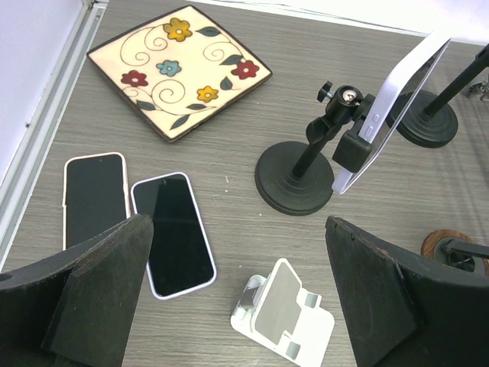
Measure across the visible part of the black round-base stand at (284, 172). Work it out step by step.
True size ≈ 10.9 cm
Opposite edges: (260, 157), (328, 200)
Size in the image = √((328 − 260)² + (200 − 157)²) = 80 px
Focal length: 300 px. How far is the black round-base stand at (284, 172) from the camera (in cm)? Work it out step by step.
Depth = focal length × true size ÷ size in the image = 300 × 10.9 ÷ 80 = 40.9 cm
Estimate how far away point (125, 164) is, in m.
0.40
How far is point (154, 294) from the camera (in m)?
0.33
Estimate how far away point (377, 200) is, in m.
0.43
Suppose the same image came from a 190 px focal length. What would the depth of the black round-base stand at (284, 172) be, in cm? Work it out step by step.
Depth = focal length × true size ÷ size in the image = 190 × 10.9 ÷ 80 = 25.9 cm
